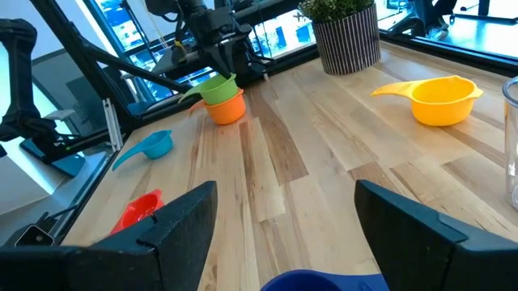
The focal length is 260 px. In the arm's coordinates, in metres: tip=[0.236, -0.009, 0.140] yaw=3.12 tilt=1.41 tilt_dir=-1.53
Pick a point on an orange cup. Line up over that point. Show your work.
Orange cup: pixel (225, 109)
Spot straight below the gripper: below the image
Offset right in the image ≈ -0.130 m
Offset up in the image ≈ 0.416 m
Image right, in the arm's axes = (cos(yaw), sin(yaw)) = (cos(3.12), sin(3.12)) = (-1.000, 0.022)
Image up, in the arm's axes = (-sin(yaw), cos(yaw)) = (-0.022, -1.000)
Move = offset right * image right + offset up * image up = -0.130 * (-1.000, 0.022) + 0.416 * (-0.022, -1.000) = (0.121, -0.419) m
Goal = tip + move = (0.236, -0.009) + (0.121, -0.419) = (0.357, -0.428) m
Distance to move = sqrt(0.121^2 + (-0.419)^2) = 0.436 m
Lined up already (within 0.02 m)? 0.436 >= 0.02, so no
